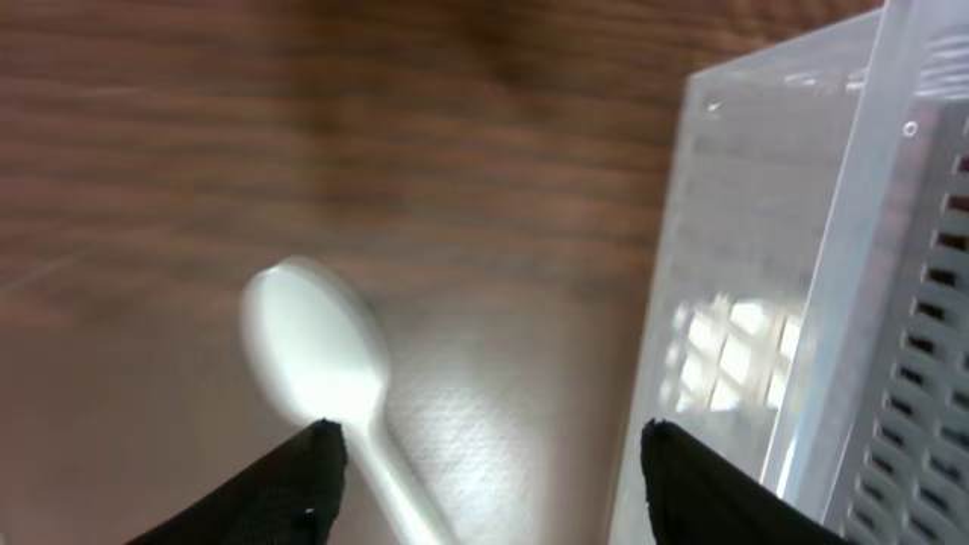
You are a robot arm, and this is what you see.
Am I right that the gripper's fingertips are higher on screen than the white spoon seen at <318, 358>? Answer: Nope.
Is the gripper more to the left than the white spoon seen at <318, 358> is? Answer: Nope
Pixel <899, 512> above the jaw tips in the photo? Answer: Nope.
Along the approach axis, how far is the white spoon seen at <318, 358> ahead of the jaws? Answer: That'd be 7.5 cm.
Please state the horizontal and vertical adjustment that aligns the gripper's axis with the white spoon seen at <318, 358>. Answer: It's 6.1 cm to the left and 3.3 cm down.
